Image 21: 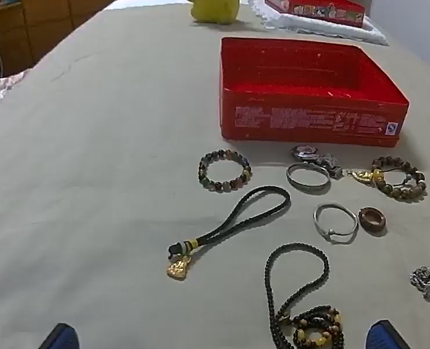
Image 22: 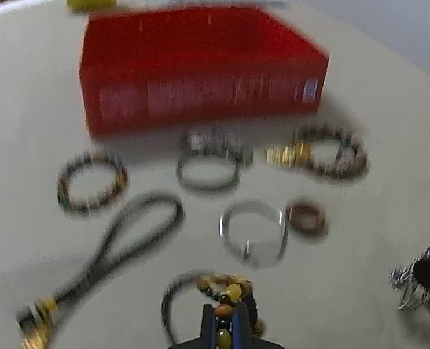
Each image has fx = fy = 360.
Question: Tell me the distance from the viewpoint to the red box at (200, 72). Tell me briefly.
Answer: 313mm from the camera.

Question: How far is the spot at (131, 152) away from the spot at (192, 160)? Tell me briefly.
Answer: About 56mm apart.

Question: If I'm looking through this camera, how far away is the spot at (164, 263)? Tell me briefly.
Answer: Approximately 217mm.

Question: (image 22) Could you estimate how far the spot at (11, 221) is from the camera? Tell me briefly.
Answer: 241mm or so.

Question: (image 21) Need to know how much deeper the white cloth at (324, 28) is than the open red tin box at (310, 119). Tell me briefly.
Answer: By about 440mm.

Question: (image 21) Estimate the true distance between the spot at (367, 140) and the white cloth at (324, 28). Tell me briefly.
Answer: Straight line: 556mm.

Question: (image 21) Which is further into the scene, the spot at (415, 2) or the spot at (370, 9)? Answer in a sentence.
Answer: It's the spot at (370, 9).

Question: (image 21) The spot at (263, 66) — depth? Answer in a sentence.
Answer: I'd estimate 608mm.

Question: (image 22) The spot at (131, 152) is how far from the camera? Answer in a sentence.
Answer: I'd say 310mm.

